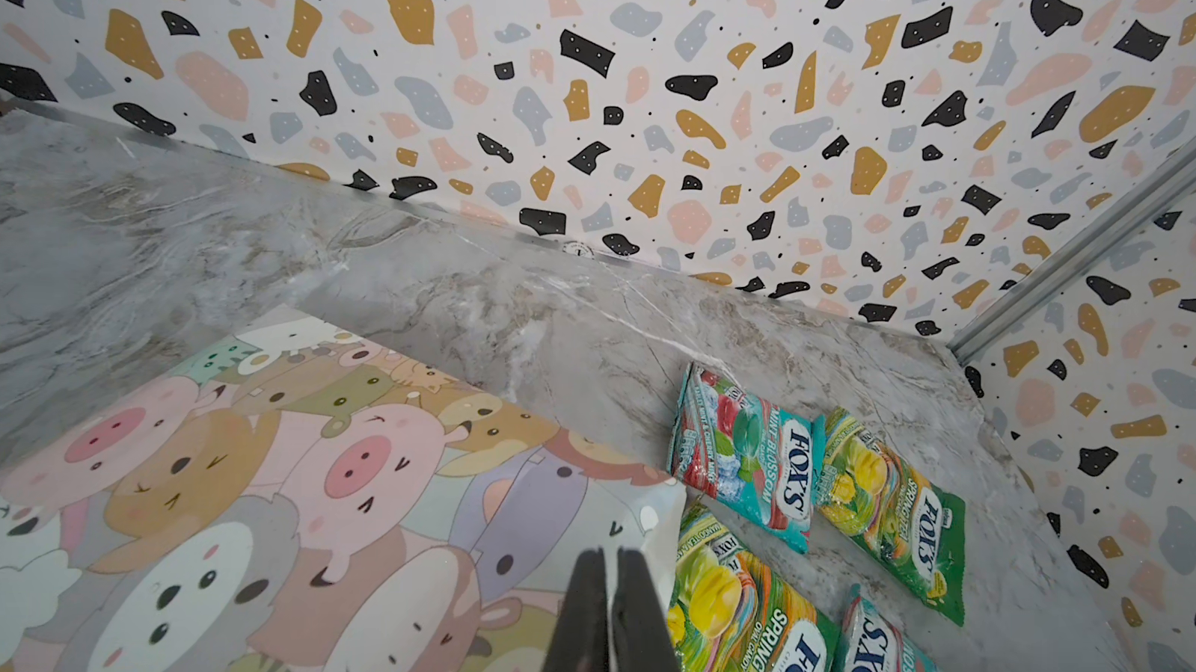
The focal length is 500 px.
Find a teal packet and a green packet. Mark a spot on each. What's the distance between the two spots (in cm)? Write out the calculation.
Teal packet: at (744, 447), depth ≈ 45.2 cm
Green packet: at (904, 519), depth ≈ 47.7 cm
Gap across the image ≈ 17.3 cm
Depth gap = 47.7 − 45.2 = 2.5 cm
Distance = √(gap across the image² + depth gap²) = √(17.3² + 2.5²) = 17.5 cm
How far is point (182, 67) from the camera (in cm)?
46.4
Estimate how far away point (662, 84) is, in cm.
50.0
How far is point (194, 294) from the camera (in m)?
0.402
